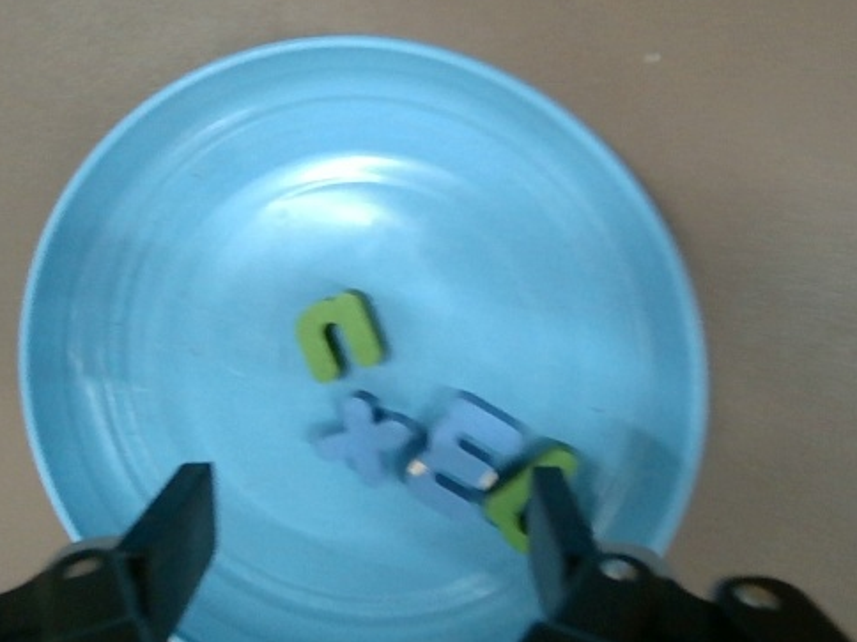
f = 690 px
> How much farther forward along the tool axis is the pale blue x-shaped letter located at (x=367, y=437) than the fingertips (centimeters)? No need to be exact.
5 centimeters
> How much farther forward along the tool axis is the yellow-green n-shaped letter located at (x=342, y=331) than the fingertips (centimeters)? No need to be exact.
5 centimeters
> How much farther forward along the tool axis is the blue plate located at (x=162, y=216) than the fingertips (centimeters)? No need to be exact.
5 centimeters
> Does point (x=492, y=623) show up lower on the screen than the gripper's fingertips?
yes
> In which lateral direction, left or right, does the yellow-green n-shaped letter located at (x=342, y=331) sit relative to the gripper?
left
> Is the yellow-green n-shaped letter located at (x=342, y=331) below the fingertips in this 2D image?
no
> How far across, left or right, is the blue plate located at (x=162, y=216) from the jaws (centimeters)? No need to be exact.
7 centimeters to the left
